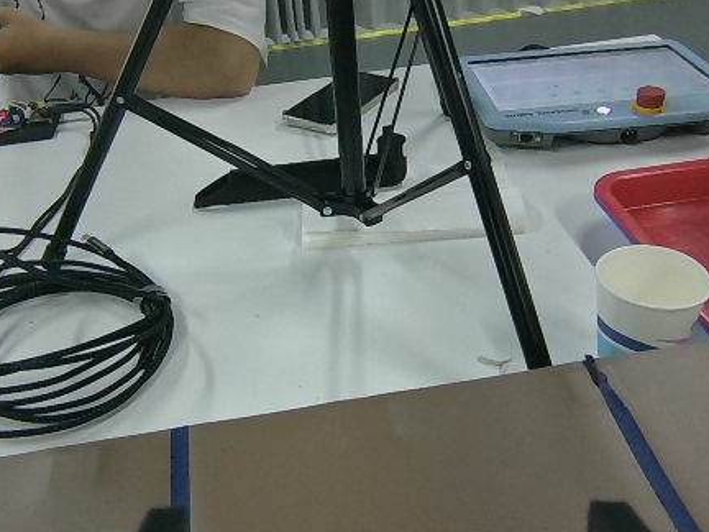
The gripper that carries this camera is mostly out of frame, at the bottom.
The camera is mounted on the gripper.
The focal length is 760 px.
How much approach distance remains between the fingertips and the paper cup in millimeters? No need to be exact. Digits only.
Answer:
336
From the wrist camera view, is the paper cup on the gripper's left side? Reply YES or NO.
Answer:
NO
